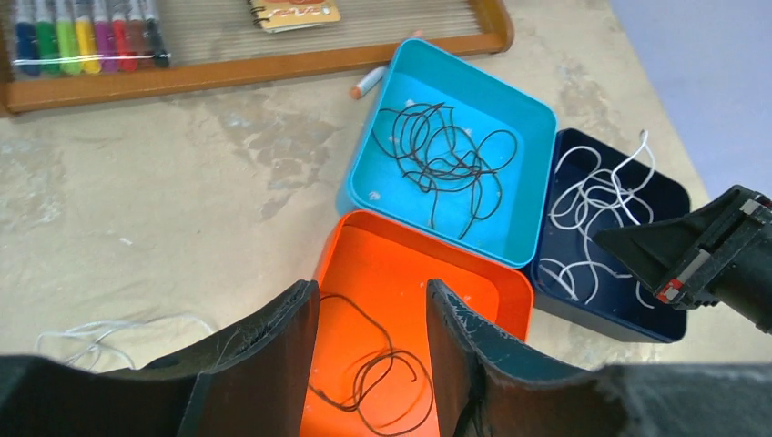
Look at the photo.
- Which side would I find the blue tray located at <430, 77> on relative to my fingers, left or right?
- Right
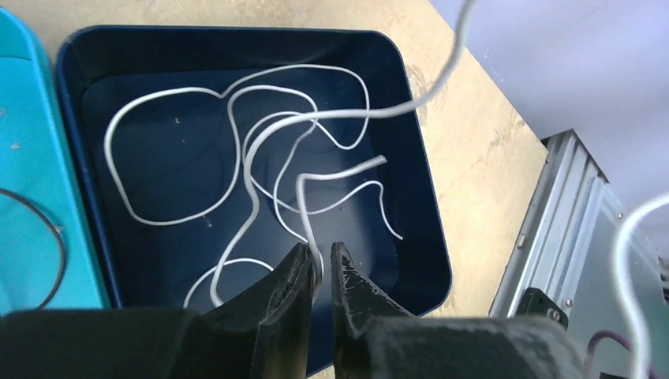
- Which side would I find the blue tray located at <38, 175> on relative to my fingers, left or right?
- Left
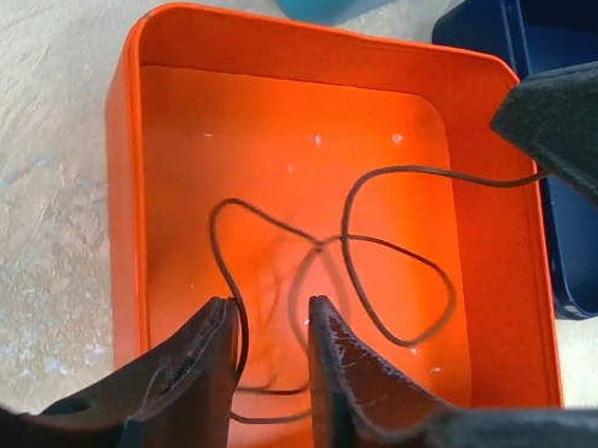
- Which side would I find the blue bin located at <553, 18> on relative to my fingers, left or right?
- Right
